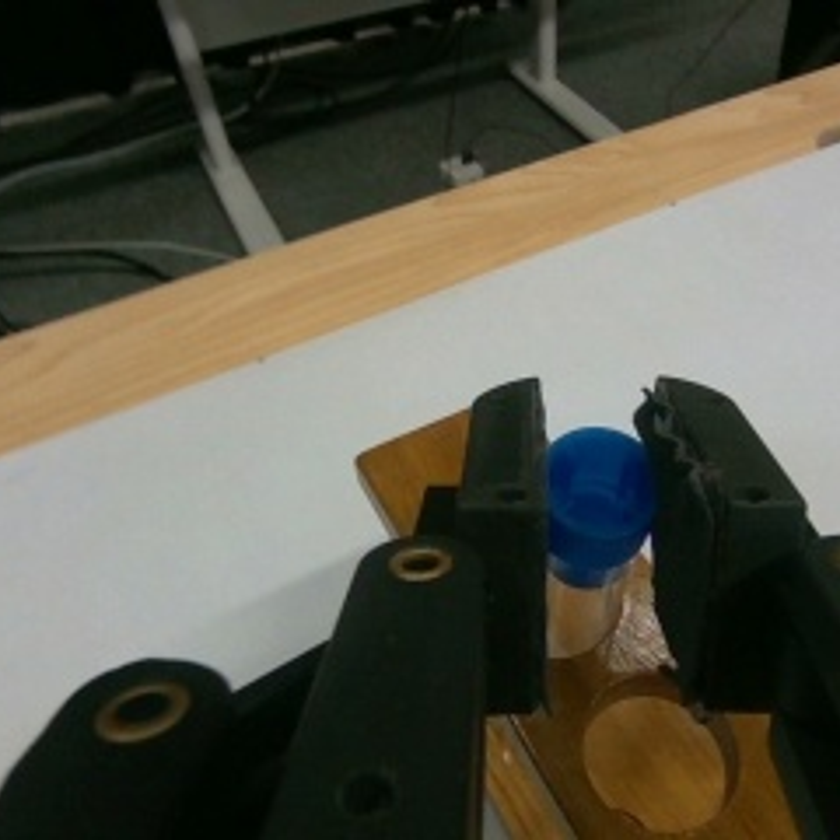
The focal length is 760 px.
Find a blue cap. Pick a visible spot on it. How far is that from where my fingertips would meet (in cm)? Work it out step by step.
Where the fingertips would meet: at (592, 434), depth ≈ 11.2 cm
Blue cap: at (600, 481), depth ≈ 8.8 cm
Forward = object depth − fingertip depth = 8.8 − 11.2 = -2.4 cm
Right of the fingertips ≈ -0.1 cm
Down from the fingertips ≈ 0.5 cm
Straight-line distance = √(forward² + right² + down²) = √((-2.4)² + (-0.1)² + 0.5²) = 2.5 cm
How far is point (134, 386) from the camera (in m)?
0.31
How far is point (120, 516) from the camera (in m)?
0.25
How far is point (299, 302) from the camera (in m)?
0.34
